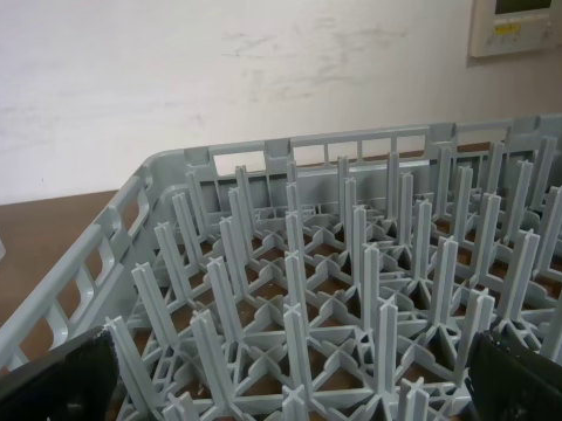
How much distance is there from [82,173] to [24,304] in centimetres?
43.5

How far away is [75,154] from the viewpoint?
1.981ft

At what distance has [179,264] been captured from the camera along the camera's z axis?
33.1 centimetres

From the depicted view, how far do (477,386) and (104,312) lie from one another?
0.927 feet

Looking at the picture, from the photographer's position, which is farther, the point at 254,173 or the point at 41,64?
the point at 41,64

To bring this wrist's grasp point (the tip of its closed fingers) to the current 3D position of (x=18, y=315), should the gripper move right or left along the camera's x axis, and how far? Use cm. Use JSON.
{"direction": "left", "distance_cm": 15.5}

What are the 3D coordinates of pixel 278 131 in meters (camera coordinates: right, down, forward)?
(-0.004, -0.124, 0.597)

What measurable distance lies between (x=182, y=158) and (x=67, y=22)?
10.74 inches

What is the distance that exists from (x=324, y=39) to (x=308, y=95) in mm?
81

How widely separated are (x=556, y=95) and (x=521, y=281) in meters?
0.47

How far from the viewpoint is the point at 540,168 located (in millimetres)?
414

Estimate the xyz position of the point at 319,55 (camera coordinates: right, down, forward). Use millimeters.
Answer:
(55, -223, 542)

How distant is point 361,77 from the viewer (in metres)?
0.56

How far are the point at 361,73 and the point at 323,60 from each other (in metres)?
0.06

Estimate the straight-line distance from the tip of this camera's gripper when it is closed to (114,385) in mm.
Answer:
45

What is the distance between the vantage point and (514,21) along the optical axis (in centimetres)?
51.4

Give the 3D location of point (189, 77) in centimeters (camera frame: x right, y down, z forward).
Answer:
(-13.3, -19.3, 55.6)

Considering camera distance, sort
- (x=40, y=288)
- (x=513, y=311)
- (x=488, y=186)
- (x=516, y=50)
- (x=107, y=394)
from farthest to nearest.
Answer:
(x=516, y=50), (x=488, y=186), (x=513, y=311), (x=40, y=288), (x=107, y=394)

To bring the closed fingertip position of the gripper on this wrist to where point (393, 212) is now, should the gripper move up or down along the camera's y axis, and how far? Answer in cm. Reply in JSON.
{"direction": "up", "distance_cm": 3.3}

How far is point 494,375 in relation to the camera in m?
0.08

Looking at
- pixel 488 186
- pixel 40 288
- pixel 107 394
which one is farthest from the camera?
pixel 488 186

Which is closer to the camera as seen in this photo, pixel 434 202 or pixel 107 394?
pixel 107 394

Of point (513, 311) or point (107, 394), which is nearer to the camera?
point (107, 394)

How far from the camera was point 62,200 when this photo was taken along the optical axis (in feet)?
2.03

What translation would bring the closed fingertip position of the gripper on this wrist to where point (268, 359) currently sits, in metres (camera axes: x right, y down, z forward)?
(-0.011, 0.071, 0.174)

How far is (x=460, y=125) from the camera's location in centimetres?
41.5

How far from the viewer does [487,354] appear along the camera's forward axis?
3.37 inches
